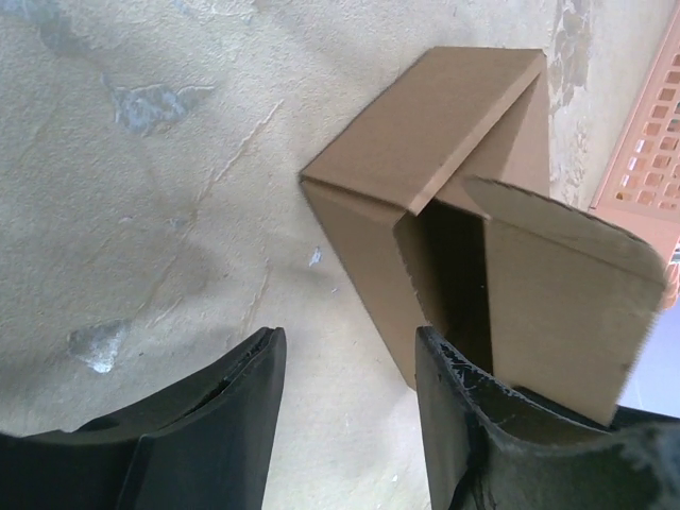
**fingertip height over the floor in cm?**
Approximately 4.5 cm.

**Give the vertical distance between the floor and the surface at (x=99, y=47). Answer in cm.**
Approximately 0.0 cm.

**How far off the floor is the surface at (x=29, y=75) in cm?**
Approximately 0.0 cm.

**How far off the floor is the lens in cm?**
Approximately 13.1 cm.

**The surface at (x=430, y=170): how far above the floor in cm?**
Approximately 4.8 cm.

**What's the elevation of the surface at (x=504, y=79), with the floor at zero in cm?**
Approximately 4.6 cm.

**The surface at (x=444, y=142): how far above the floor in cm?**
Approximately 4.4 cm.

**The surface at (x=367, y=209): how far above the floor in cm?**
Approximately 3.4 cm.

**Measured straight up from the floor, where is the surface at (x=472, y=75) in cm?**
Approximately 3.3 cm.

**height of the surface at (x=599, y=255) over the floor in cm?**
Approximately 10.7 cm.

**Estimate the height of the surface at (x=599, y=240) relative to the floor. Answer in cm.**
Approximately 10.7 cm.

